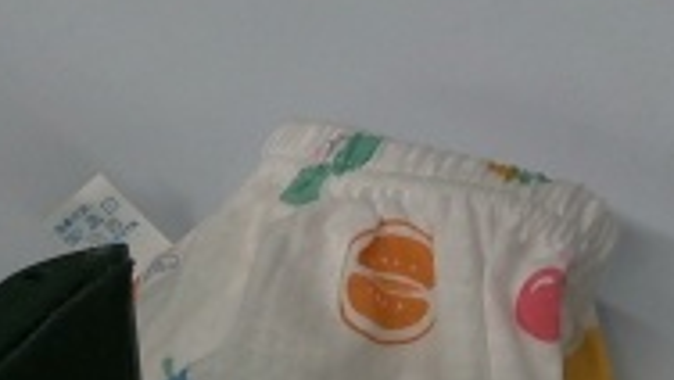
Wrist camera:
The white tag at <102, 220> lies at roughly 0.24 m from the camera.
Pixel <198, 152> is at a depth of 0.26 m.
The estimated depth of pixel <353, 302> from the camera is 0.16 m.
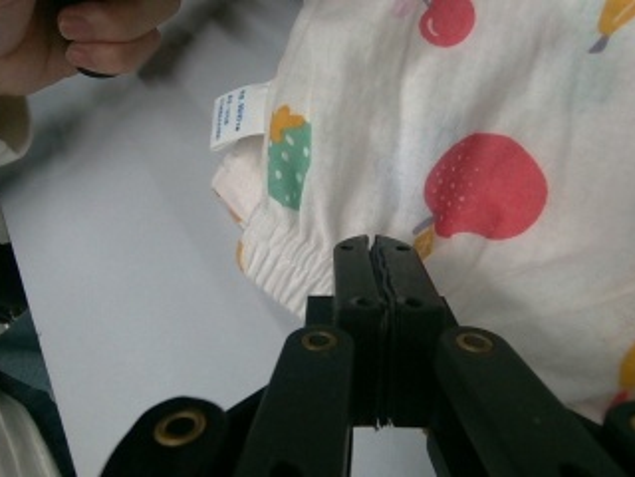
The small white care label at <233, 114> lies at roughly 0.15 m from the camera.
Pixel <493, 243> is at a depth of 0.09 m.
The estimated depth of pixel <381, 307> from the camera is 0.07 m.
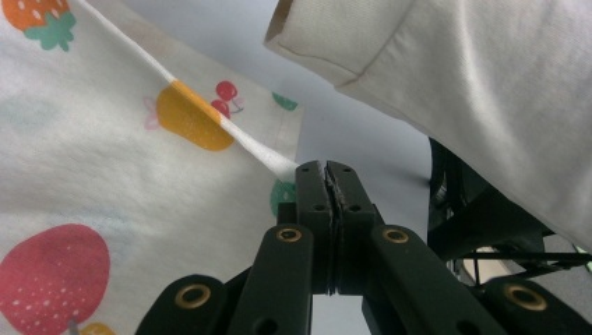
The cloth at <105, 182> lies at roughly 0.15 m from the camera.
Pixel <104, 303> is at a depth of 0.13 m.
The estimated depth of pixel <55, 92> from the camera is 0.15 m.
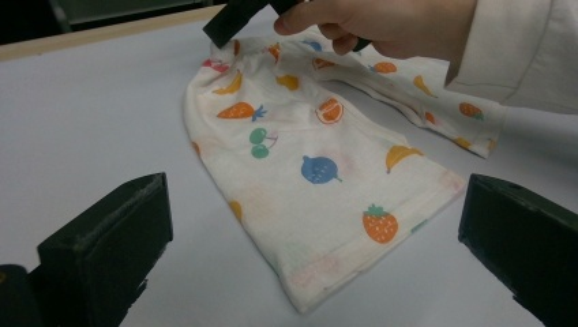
Pixel <502, 33> lies at roughly 0.21 m from the camera.
Pixel <75, 206> is at a depth of 0.19 m.
The estimated depth of the cloth at <321, 169> from the camera is 0.23 m.
